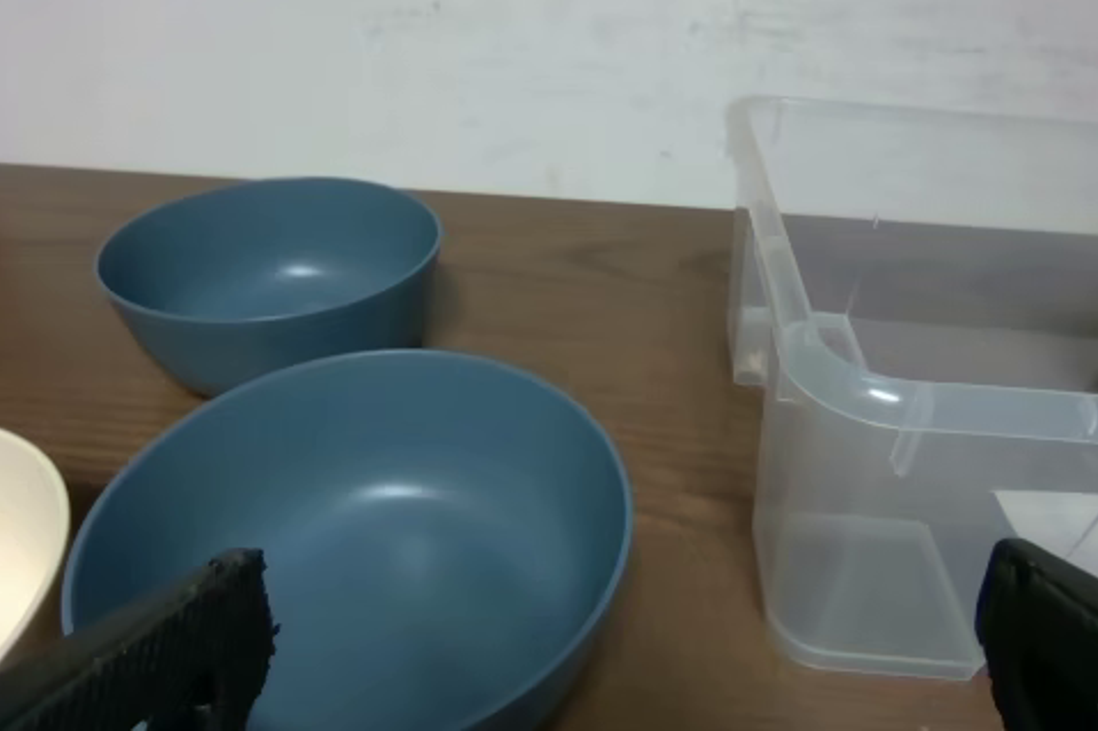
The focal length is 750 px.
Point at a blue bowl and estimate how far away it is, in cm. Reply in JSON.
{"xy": [267, 276], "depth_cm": 46.1}
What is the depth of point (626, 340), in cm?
44.6
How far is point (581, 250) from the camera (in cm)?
54.2
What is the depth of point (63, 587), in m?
0.195
